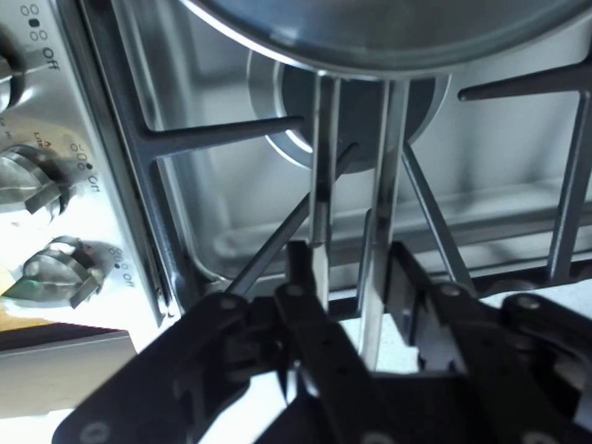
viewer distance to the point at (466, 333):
10.3 cm
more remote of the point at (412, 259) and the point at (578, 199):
the point at (578, 199)
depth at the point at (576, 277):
32.7 cm
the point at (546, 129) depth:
33.2 cm
